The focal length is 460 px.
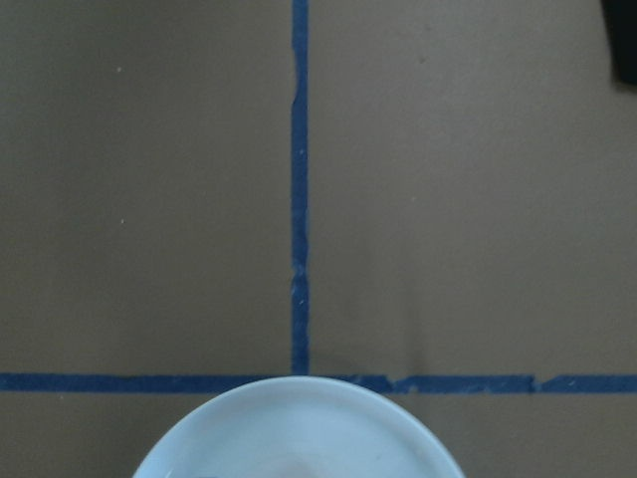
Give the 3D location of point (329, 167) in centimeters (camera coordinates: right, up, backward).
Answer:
(0.6, 4.1, -27.0)

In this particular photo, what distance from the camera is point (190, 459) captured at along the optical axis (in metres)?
0.237

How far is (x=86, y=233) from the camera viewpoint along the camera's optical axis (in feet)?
0.875

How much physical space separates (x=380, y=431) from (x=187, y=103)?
0.216m

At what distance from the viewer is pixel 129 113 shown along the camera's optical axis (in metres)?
0.278

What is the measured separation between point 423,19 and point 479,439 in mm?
246

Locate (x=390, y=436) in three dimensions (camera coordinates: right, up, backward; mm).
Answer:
(36, -102, -236)

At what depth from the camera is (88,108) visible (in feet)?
0.915

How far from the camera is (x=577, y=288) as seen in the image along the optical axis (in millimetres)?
256

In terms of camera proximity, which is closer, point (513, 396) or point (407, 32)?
point (513, 396)

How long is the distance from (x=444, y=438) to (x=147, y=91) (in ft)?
0.861

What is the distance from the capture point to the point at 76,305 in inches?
10.25

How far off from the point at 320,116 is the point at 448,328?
14.3 cm

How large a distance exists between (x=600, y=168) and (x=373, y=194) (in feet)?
0.433

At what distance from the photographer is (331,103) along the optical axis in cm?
27.6

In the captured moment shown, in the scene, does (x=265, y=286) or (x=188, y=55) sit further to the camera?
(x=188, y=55)

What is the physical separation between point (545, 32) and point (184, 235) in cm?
24.9

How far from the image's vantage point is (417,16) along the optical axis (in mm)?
284

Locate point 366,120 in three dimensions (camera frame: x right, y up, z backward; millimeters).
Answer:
(28, 69, -274)

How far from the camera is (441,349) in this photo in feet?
0.829
